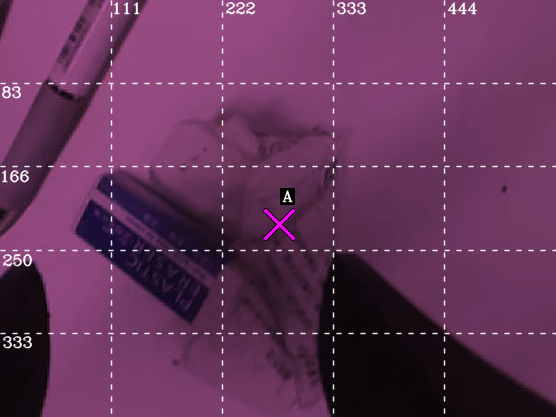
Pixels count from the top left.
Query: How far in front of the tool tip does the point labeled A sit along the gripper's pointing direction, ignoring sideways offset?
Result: 1.8 inches
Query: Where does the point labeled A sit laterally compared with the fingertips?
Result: right 0.9 inches
